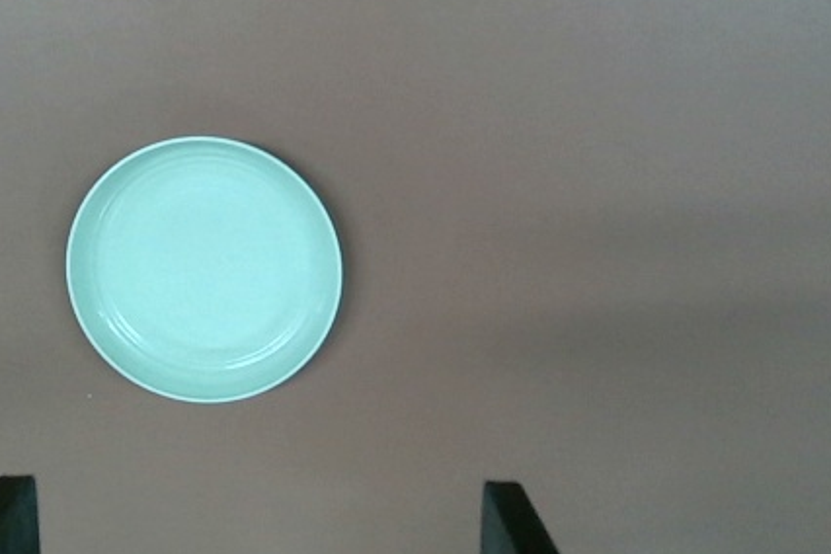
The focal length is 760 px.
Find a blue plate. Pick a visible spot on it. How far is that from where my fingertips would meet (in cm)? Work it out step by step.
Where the fingertips would meet: pixel (267, 498), depth ≈ 16.4 cm
Blue plate: pixel (201, 258), depth ≈ 56.2 cm
Forward = object depth − fingertip depth = 56.2 − 16.4 = 39.8 cm
Right of the fingertips ≈ -7.5 cm
Down from the fingertips ≈ -3.4 cm
Distance = √(forward² + right² + down²) = √(39.8² + (-7.5)² + (-3.4)²) = 40.6 cm
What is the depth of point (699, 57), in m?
0.53
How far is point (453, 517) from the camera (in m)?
0.61
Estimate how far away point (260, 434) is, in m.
0.60
